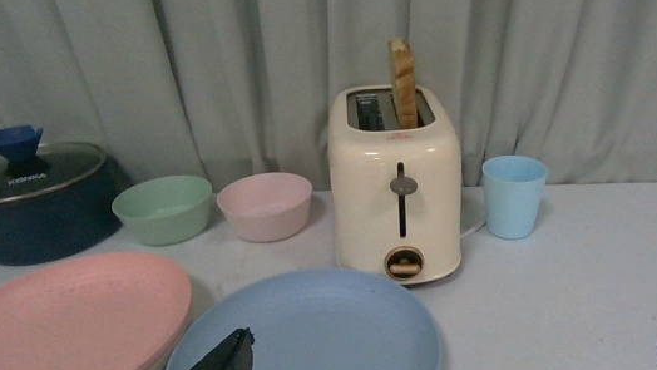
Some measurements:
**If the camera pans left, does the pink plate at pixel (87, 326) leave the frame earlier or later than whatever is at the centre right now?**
later

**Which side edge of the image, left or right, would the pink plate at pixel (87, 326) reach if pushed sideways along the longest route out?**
right

